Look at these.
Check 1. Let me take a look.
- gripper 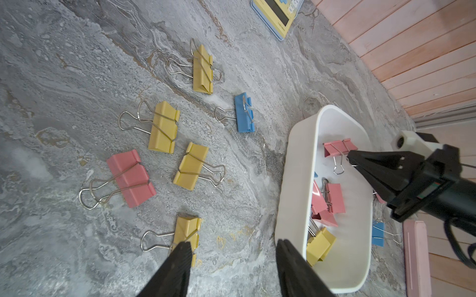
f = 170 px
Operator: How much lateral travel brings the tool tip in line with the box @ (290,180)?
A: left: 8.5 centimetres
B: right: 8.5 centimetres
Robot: B
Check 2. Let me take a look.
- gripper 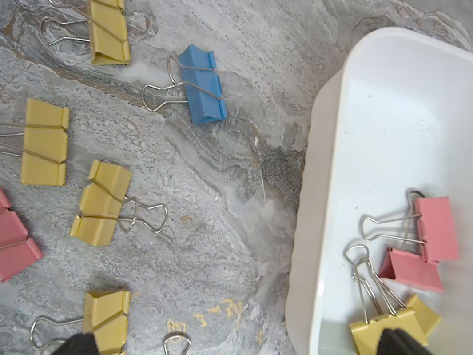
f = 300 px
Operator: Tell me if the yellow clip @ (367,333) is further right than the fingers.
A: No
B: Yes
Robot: B
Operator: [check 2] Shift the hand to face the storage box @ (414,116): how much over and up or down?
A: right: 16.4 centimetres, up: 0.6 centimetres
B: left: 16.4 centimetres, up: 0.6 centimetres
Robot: A
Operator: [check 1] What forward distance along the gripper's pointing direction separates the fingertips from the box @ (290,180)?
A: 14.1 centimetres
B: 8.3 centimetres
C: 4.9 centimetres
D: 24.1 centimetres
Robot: A
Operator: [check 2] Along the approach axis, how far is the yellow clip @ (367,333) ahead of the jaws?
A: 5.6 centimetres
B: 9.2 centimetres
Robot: B
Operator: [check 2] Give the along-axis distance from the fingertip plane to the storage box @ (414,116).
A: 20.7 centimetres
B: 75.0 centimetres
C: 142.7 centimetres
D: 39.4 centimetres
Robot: A
